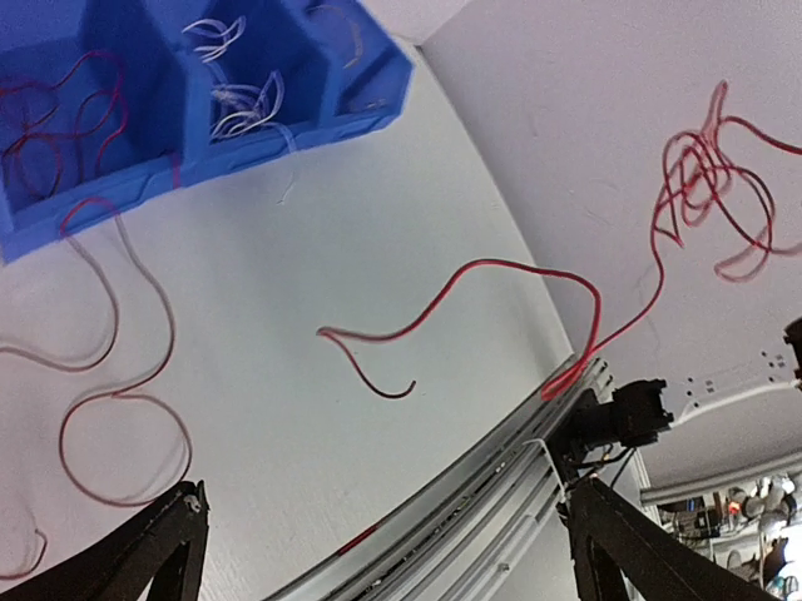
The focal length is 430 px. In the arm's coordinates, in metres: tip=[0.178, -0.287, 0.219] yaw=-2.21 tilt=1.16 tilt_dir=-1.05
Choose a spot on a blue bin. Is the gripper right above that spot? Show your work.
Blue bin: pixel (310, 34)
Spot straight below the gripper: (167, 505)
Error right in the image ≈ -0.016 m (as if seen from straight overhead; perspective puts the point's pixel right of the landing spot)
Error up in the image ≈ 0.383 m
Image right, in the arm's axes = (cos(yaw), sin(yaw)) = (cos(-2.21), sin(-2.21)) = (-0.597, -0.803)
Image up, in the arm's axes = (-sin(yaw), cos(yaw)) = (0.803, -0.597)
Move = error right * image right + error up * image up = -0.016 * (-0.597, -0.803) + 0.383 * (0.803, -0.597) = (0.317, -0.216) m
New position = tip + move = (0.178, -0.287) + (0.317, -0.216) = (0.495, -0.503) m
Distance to move = sqrt(0.317^2 + (-0.216)^2) = 0.384 m
Lined up (within 0.02 m)? 0.384 >= 0.02, so no
